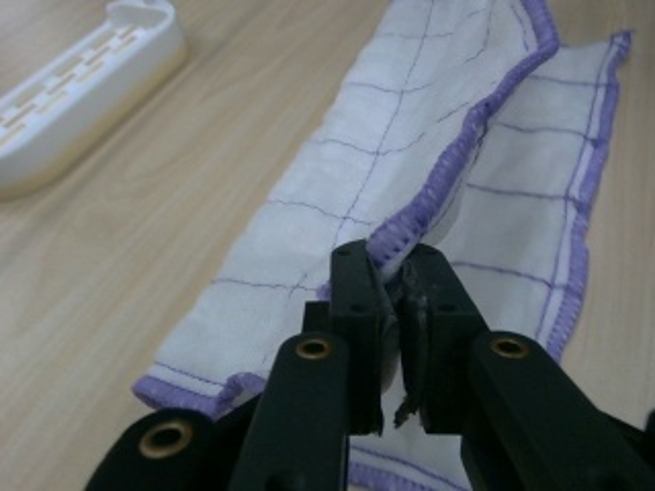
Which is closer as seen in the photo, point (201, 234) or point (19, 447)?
point (19, 447)

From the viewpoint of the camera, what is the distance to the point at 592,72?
0.782 ft

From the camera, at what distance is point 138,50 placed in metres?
0.263

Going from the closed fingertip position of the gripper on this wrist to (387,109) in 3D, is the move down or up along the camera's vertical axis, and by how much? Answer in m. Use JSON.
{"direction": "up", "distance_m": 0.079}

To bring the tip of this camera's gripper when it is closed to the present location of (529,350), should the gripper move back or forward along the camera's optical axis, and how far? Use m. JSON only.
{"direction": "back", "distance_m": 0.047}

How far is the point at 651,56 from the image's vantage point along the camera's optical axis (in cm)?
24.6

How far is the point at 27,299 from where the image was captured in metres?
0.197

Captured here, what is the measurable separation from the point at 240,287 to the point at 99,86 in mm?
151

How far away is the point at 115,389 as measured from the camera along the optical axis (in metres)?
0.167

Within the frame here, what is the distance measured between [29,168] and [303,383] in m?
0.229

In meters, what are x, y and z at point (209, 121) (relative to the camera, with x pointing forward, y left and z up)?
(0.255, 0.066, 0.070)

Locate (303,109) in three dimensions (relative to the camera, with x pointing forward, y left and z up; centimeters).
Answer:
(25.2, 1.3, 7.7)

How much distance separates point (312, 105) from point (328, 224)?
9.3 centimetres

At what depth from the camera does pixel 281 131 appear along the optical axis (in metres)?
0.243

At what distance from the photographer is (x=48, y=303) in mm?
194

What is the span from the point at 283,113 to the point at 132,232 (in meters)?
0.104

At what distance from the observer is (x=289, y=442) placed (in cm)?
5.2

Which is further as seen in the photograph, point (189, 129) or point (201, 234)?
point (189, 129)

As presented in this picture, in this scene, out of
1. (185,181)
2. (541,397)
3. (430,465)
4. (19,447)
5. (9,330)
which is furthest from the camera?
(185,181)

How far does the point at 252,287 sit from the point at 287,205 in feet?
0.145

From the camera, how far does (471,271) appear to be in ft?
0.573

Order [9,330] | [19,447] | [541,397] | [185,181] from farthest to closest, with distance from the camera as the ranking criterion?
[185,181] → [9,330] → [19,447] → [541,397]

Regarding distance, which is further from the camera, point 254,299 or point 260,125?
point 260,125

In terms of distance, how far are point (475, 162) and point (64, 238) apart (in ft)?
0.650

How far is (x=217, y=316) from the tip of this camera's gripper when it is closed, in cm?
9.1

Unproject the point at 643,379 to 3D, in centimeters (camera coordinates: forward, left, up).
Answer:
(14.5, -10.7, -4.6)

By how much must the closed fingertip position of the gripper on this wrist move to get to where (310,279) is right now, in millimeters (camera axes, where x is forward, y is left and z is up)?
(68, 22, -6)
